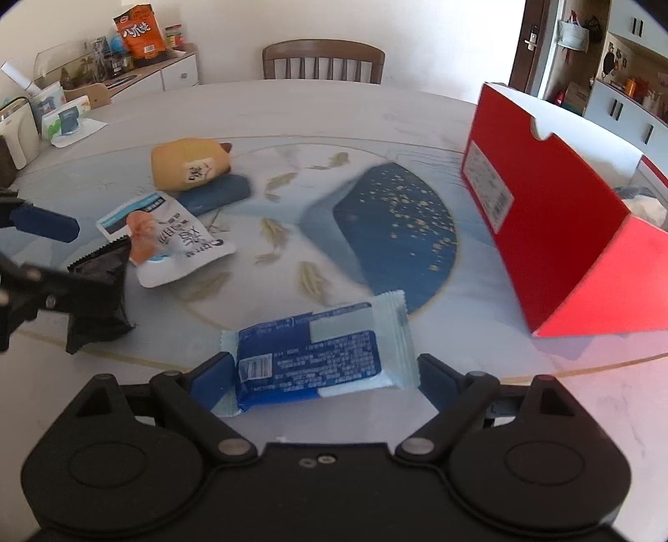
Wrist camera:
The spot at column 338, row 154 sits 31.0 centimeters from the camera.
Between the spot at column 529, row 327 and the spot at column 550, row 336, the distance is 1.9 centimeters.
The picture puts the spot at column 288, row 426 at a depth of 13.9 centimeters.
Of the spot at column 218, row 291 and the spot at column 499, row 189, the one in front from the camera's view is the spot at column 218, row 291.
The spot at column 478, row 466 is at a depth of 4.7 centimeters.
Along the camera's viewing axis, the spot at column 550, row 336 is 17.3 centimeters out.
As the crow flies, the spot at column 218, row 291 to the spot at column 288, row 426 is 9.7 centimeters.
